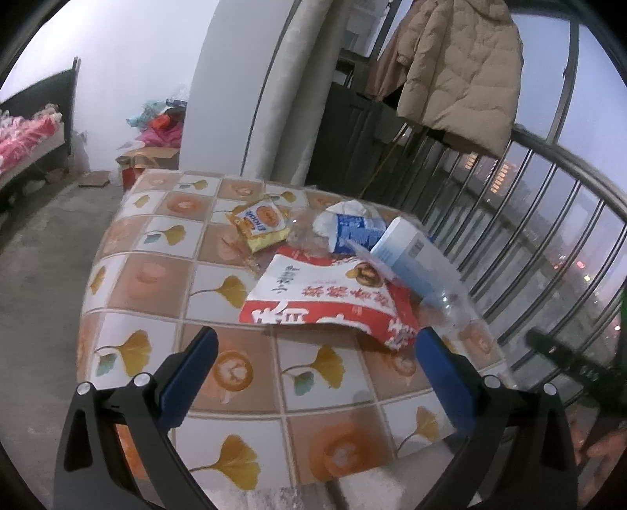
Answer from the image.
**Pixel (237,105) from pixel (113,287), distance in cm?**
81.2 cm

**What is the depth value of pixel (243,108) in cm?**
73.7 cm

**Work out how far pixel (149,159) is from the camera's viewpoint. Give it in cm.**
79.3 cm

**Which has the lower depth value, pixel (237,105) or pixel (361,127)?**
pixel (237,105)

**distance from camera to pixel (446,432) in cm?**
19.0 cm

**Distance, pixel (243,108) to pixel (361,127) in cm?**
49.3 cm

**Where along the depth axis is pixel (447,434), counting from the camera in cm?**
18.8 cm

